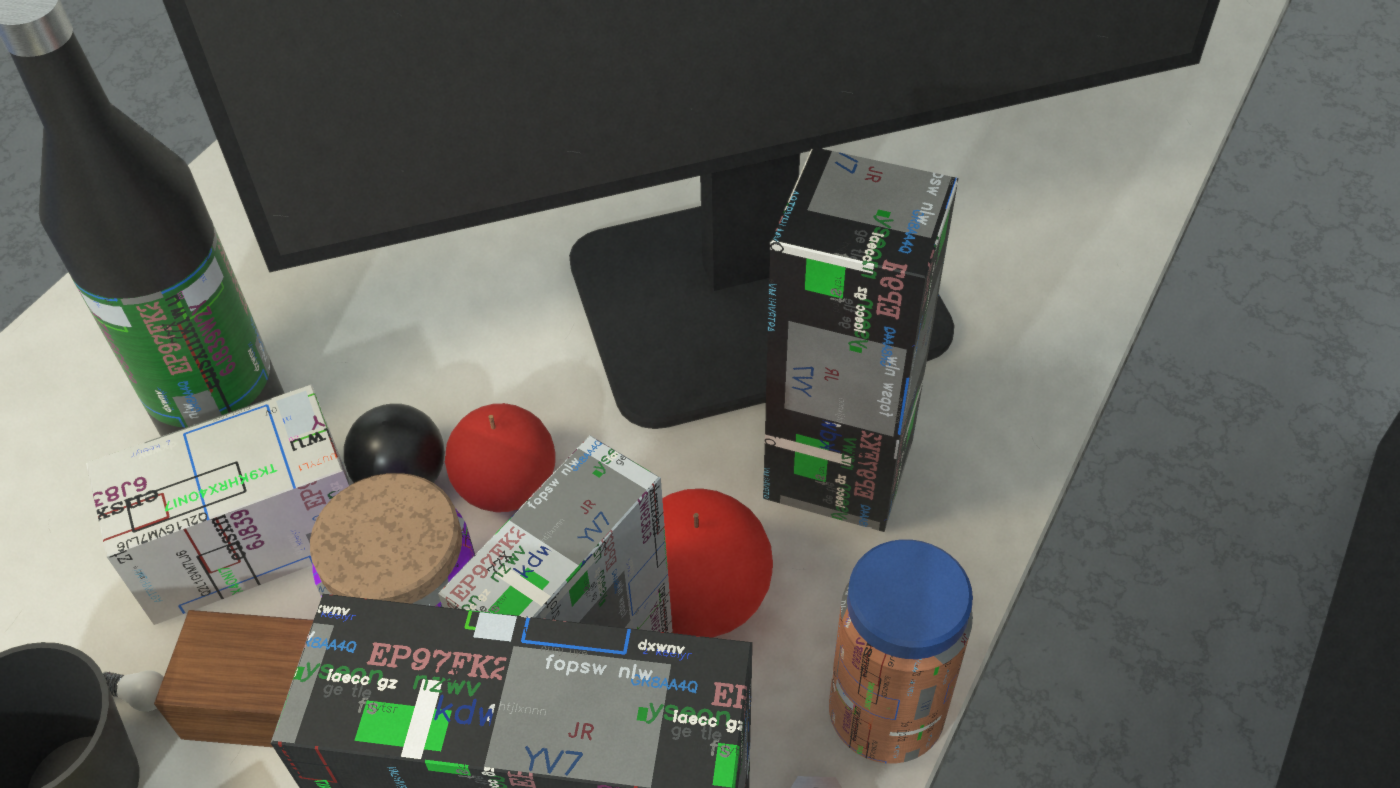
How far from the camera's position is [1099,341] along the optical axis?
0.859 meters

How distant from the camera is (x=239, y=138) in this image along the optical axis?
0.671 metres

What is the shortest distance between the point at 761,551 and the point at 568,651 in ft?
0.716

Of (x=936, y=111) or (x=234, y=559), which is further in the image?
(x=936, y=111)

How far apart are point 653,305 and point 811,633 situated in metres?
0.247

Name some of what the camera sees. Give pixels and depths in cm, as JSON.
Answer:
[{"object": "bulb", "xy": [136, 688], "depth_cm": 70.2}, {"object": "box", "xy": [217, 503], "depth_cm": 70.8}]

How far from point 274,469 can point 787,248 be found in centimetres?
30.2

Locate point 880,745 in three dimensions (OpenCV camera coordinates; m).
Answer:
(0.089, 0.173, 0.669)

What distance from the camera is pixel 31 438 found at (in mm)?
828

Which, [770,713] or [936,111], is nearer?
[770,713]

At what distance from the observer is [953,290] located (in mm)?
888

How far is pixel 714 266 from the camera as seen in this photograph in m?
0.860

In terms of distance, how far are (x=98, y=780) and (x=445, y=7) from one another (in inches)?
15.74

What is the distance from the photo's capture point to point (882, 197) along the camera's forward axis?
2.096 feet

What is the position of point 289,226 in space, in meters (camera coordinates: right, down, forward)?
(-0.218, -0.089, 0.722)

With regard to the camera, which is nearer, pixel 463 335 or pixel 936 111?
pixel 936 111

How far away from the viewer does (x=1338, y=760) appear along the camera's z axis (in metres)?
1.127

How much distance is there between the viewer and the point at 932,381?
33.13 inches
